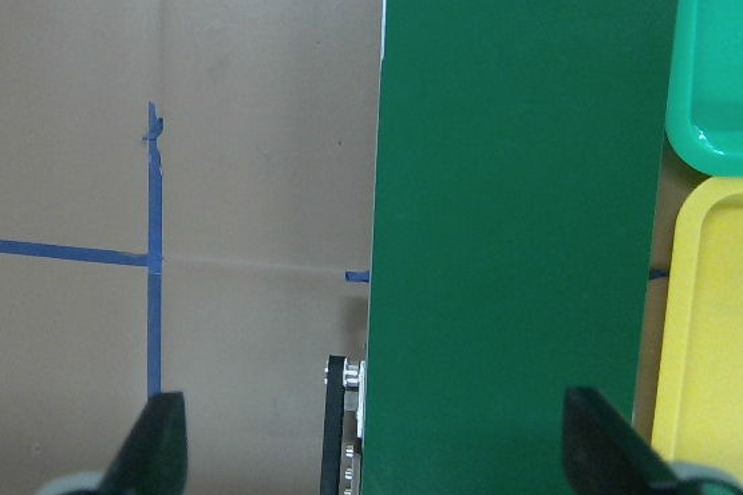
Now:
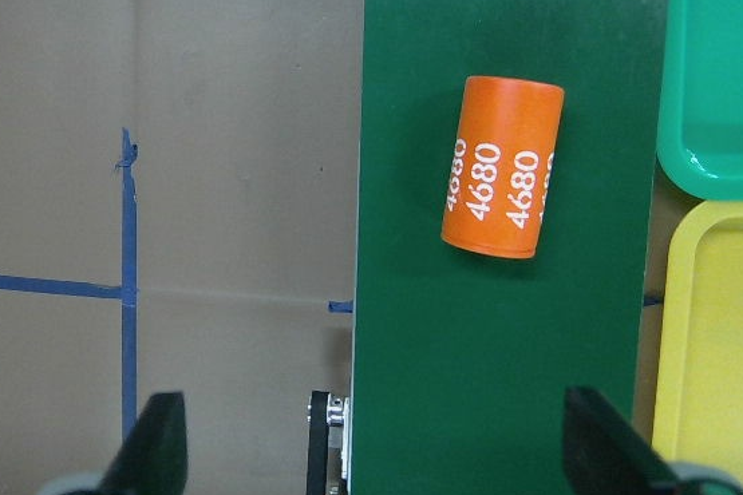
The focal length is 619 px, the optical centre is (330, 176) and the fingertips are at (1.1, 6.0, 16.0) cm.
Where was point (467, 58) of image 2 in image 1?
[484, 38]
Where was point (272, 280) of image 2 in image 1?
[292, 250]
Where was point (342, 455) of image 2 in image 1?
[357, 419]
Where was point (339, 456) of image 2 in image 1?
[355, 419]
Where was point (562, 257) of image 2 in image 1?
[570, 237]
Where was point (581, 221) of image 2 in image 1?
[589, 199]
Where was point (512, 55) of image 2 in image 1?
[526, 35]
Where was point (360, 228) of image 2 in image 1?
[376, 204]
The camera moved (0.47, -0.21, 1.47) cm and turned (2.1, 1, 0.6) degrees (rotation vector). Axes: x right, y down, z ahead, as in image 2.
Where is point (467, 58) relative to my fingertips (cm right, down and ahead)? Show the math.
In image 1: (484, 38)
Lens distortion: small
With the camera's turn undone = (484, 38) rotated by (-2.1, -1, -0.6) degrees = (470, 61)
Parallax in x = 470 - 467 = 3 px, too small to triangulate
Depth ~ 31.2 cm
Right of the camera = (x - centre x) * depth / focal length = (467 - 330) * 31.2 / 619 = 6.9 cm
Down from the camera = (y - centre y) * depth / focal length = (58 - 176) * 31.2 / 619 = -5.9 cm
Offset = (right, down, depth) - fingertips = (6.9, -5.9, 31.2) - (1.1, 6.0, 16.0) = (5.8, -11.9, 15.2) cm
Is that point where the fingertips would close? no
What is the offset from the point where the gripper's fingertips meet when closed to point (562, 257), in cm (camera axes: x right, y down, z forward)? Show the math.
In image 1: (570, 237)
Lens distortion: small
With the camera's turn undone = (570, 237) rotated by (-2.1, -1, -0.6) degrees = (559, 257)
Parallax in x = 559 - 562 = -3 px, too small to triangulate
Depth ~ 31.9 cm
Right of the camera = (x - centre x) * depth / focal length = (562 - 330) * 31.9 / 619 = 12.0 cm
Down from the camera = (y - centre y) * depth / focal length = (257 - 176) * 31.9 / 619 = 4.2 cm
Offset = (right, down, depth) - fingertips = (12.0, 4.2, 31.9) - (1.1, 6.0, 16.0) = (10.9, -1.8, 15.9) cm
Is that point where the fingertips would close? no
